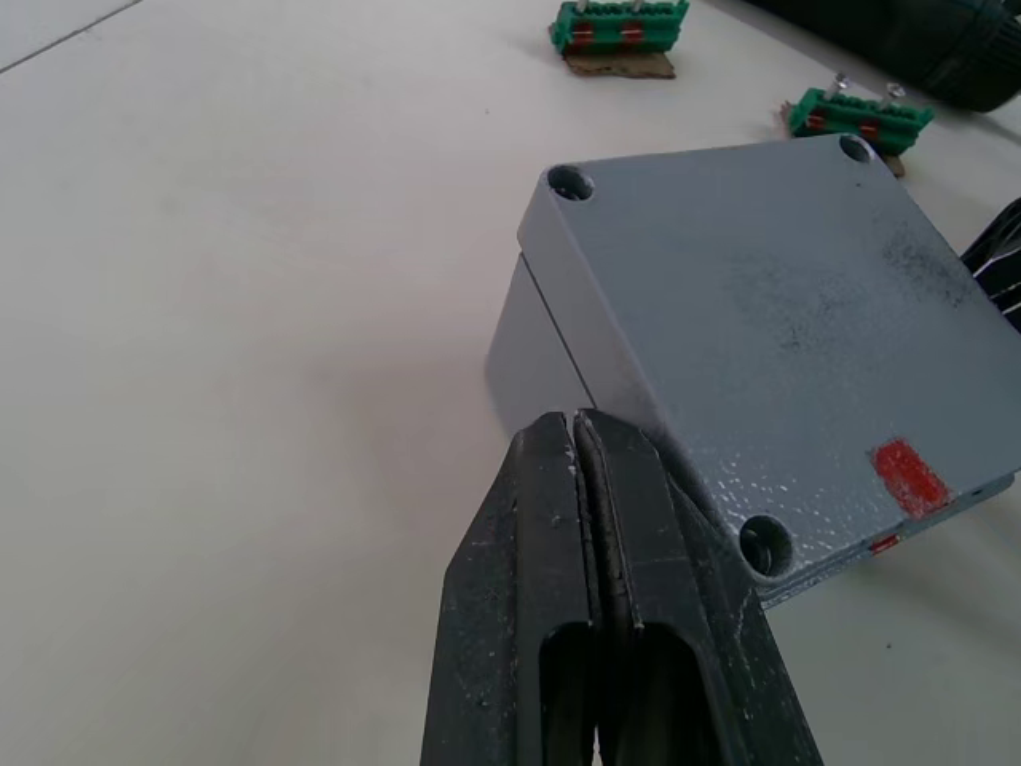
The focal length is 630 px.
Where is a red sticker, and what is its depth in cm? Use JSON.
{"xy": [913, 474], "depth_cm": 9.4}
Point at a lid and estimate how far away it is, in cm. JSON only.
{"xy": [750, 318], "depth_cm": 10.1}
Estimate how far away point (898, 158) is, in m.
0.245
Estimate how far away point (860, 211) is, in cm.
12.3
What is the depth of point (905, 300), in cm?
11.4
